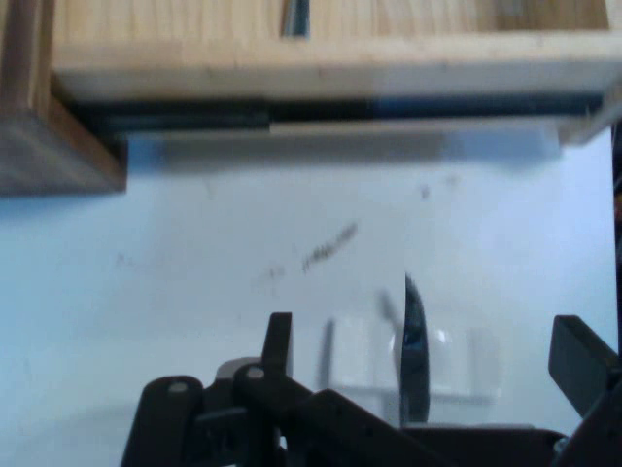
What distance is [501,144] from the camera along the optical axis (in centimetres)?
39.0

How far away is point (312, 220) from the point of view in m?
0.376

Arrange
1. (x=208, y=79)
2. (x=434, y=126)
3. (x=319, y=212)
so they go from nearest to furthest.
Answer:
(x=208, y=79) < (x=434, y=126) < (x=319, y=212)

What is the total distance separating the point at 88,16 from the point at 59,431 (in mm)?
260

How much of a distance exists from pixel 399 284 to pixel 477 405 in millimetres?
83

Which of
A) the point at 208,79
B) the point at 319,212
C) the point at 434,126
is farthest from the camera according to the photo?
the point at 319,212

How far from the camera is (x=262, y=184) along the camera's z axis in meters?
0.381

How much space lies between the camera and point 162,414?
11.2cm

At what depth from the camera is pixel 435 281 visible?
1.208 ft

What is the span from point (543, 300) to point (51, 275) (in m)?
0.304

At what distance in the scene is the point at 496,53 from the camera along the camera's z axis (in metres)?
0.282

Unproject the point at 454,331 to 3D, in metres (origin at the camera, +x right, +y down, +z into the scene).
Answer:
(0.084, 0.058, 0.346)

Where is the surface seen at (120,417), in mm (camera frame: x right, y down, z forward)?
(-111, 108, 345)

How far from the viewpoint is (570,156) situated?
389 millimetres

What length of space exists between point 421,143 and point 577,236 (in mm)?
115

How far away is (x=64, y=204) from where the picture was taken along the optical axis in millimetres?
375

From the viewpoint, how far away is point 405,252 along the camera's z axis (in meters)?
0.373

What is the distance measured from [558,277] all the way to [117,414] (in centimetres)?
28.0

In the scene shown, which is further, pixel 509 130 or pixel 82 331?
pixel 509 130

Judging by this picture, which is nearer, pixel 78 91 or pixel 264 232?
pixel 78 91

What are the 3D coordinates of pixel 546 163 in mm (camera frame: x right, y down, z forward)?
(154, -45, 388)

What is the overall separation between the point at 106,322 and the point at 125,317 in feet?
0.038
